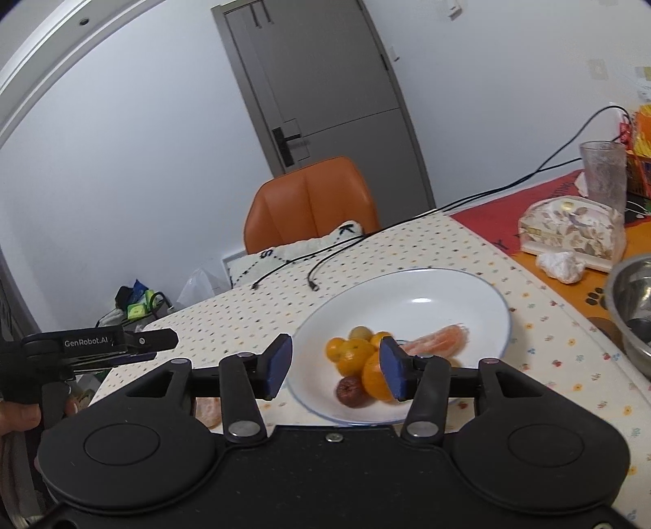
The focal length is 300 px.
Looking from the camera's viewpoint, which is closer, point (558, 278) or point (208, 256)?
point (558, 278)

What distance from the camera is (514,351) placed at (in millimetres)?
222

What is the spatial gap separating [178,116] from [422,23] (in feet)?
4.593

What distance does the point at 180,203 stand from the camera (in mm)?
1644

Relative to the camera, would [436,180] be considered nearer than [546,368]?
No

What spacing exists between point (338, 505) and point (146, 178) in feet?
6.553

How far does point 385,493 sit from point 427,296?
289mm

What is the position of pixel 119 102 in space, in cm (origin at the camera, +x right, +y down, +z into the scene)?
(-135.6, -104.6, 133.6)

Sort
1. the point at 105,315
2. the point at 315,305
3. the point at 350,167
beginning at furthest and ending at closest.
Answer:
the point at 105,315
the point at 350,167
the point at 315,305

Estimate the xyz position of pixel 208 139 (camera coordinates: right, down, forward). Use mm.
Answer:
(-733, -745, 1539)

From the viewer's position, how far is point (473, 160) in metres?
1.159

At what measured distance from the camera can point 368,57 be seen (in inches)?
57.57

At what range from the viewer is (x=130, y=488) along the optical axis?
0.032m

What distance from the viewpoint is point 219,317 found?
20.03 inches

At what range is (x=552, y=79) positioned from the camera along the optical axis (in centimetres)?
53.1

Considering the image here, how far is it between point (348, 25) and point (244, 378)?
1.958m

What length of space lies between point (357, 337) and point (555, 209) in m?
0.276

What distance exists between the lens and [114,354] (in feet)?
0.560

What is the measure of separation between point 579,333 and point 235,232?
1.780m

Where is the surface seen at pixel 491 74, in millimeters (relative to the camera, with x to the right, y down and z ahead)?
(525, -654, 768)

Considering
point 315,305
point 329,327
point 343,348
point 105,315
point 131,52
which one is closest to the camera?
point 343,348

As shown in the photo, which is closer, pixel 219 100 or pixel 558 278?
pixel 558 278

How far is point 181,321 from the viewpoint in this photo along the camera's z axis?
55.2 centimetres
